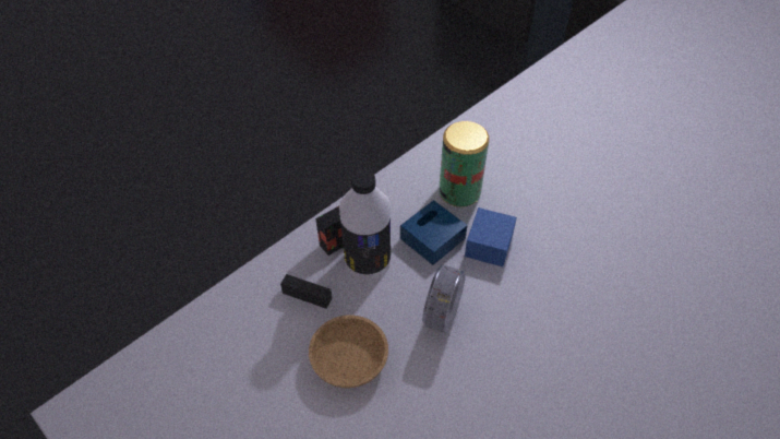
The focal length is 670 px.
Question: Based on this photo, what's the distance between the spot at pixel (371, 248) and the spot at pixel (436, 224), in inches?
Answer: 5.0 inches

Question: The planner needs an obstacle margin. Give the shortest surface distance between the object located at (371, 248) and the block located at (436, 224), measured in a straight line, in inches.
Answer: 1.1 inches

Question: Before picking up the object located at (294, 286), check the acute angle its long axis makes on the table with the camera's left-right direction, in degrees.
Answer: 22°

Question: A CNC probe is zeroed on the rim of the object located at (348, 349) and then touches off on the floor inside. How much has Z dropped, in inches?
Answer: 0.9 inches

